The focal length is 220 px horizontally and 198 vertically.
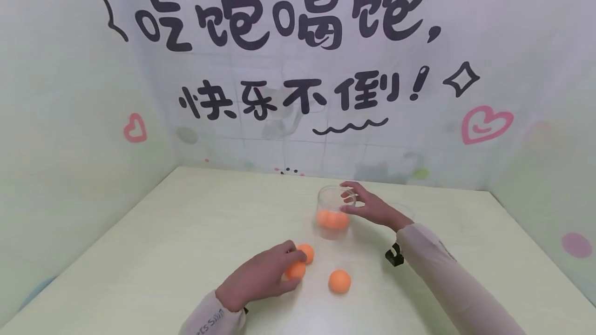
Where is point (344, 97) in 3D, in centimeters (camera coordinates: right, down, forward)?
(9.6, -19.1, 55.9)

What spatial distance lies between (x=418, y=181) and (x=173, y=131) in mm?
765

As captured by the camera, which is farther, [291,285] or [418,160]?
[418,160]

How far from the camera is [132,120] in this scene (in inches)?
20.70

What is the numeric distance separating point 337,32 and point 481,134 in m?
0.463

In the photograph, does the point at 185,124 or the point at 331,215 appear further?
the point at 185,124

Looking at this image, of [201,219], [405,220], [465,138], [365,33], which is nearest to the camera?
[405,220]

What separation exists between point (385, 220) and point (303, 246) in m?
0.180

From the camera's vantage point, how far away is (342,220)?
0.504 meters

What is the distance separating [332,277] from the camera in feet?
1.355

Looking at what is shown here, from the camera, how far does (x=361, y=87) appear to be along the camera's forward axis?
0.542 metres

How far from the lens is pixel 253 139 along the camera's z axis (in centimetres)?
66.2

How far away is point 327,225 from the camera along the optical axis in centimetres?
50.3

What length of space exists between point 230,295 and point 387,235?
386 mm

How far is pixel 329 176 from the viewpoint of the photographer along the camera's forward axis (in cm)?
71.4

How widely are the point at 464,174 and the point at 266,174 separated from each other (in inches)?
23.97

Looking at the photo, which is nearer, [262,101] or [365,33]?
[365,33]

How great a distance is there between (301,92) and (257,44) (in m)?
0.151

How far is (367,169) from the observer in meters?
0.685

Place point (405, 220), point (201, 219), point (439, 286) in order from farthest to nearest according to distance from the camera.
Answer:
1. point (201, 219)
2. point (405, 220)
3. point (439, 286)

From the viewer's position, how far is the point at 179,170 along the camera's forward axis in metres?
0.728

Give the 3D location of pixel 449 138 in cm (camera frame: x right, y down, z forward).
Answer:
(38.9, -8.0, 60.3)

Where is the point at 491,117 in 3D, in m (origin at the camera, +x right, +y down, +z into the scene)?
(0.464, -0.132, 0.557)
